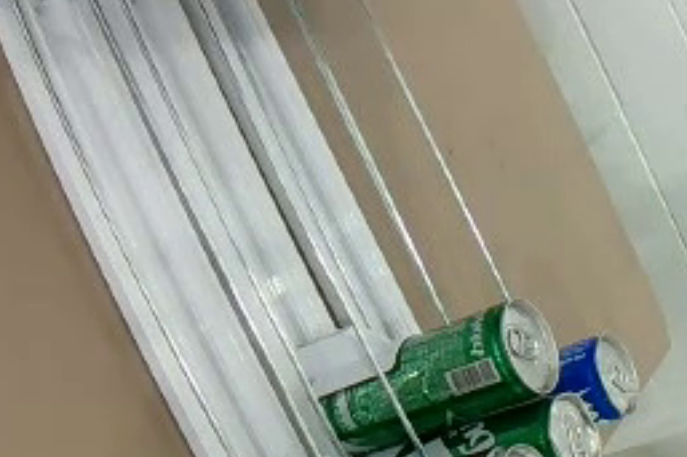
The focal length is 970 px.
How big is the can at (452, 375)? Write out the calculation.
True size ≈ 13.2 cm
Opposite edges: (330, 421), (553, 338)
Apparent size = √((553 - 330)² + (421 - 338)²) = 238 px
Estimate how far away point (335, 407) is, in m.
0.526
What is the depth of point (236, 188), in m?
0.549
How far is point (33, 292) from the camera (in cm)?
41.6
